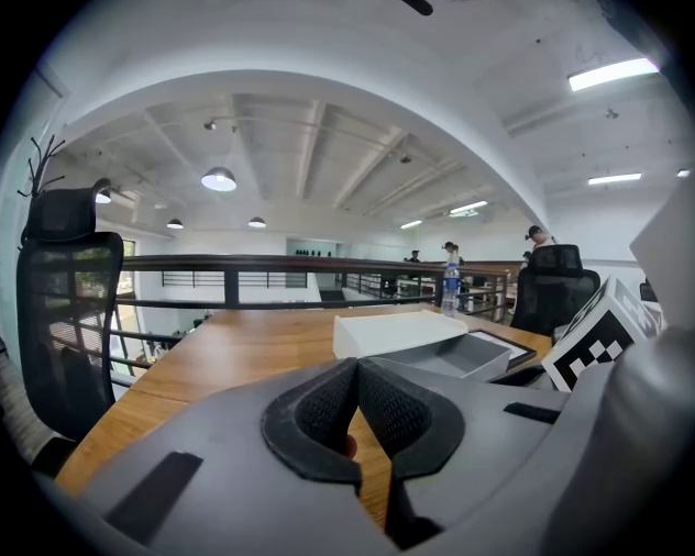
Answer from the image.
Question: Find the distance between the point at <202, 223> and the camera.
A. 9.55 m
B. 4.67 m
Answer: B

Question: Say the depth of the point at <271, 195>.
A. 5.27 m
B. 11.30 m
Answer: A

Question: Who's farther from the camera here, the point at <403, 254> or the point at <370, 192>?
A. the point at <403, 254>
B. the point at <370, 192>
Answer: A

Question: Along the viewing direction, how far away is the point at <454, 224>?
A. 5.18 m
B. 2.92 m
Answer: A

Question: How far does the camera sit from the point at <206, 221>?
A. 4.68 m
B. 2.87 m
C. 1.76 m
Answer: A

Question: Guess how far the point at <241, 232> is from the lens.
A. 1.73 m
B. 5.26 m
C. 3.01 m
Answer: B

